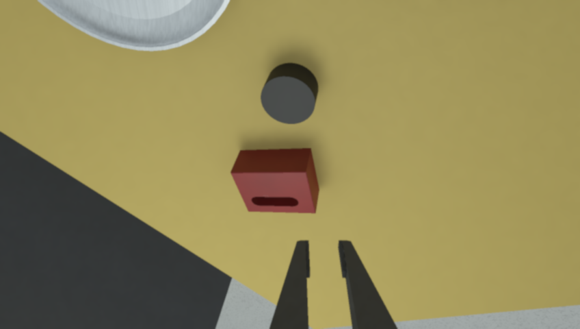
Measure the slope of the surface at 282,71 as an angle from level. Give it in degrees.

90

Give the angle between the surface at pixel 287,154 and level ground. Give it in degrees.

90

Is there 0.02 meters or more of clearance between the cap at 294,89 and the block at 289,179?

yes

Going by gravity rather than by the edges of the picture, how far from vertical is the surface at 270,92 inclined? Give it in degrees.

90

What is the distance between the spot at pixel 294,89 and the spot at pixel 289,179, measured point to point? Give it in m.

0.07

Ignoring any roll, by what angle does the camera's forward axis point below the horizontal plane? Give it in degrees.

44

